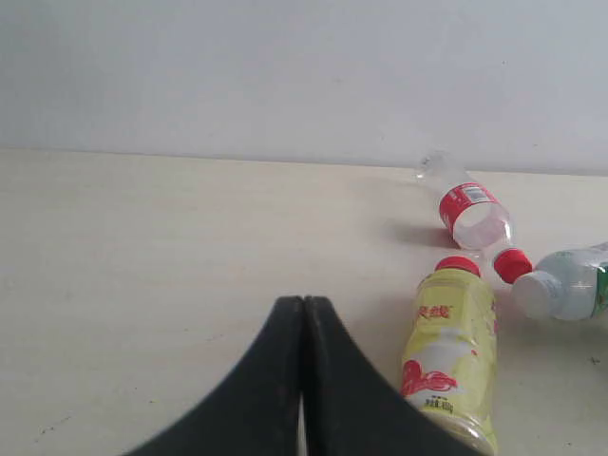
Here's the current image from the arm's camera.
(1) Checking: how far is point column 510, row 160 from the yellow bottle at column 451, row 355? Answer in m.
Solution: About 0.532 m
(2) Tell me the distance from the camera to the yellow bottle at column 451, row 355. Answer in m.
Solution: About 0.307 m
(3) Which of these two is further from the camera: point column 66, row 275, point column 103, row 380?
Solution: Point column 66, row 275
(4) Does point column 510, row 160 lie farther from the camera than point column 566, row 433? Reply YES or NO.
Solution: YES
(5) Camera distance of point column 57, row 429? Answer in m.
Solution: About 0.300 m
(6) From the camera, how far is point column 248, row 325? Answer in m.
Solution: About 0.395 m
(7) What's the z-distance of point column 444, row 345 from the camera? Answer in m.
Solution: About 0.315 m
